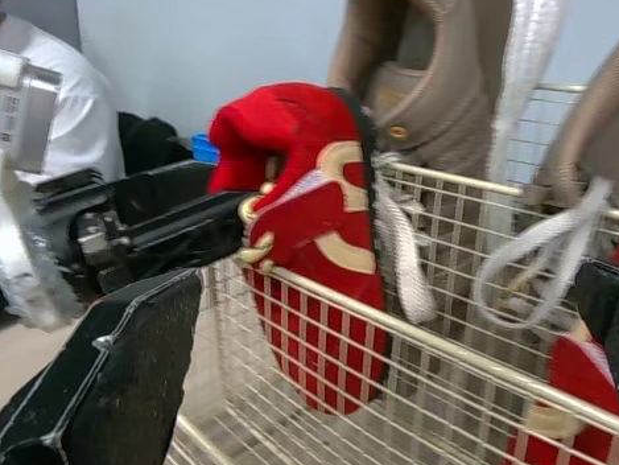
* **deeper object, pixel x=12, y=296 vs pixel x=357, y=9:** pixel x=357, y=9
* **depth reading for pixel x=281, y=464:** 0.32 metres
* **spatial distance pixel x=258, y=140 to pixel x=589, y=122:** 0.13 metres
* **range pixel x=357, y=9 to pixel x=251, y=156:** 0.09 metres
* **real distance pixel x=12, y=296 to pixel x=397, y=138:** 0.18 metres
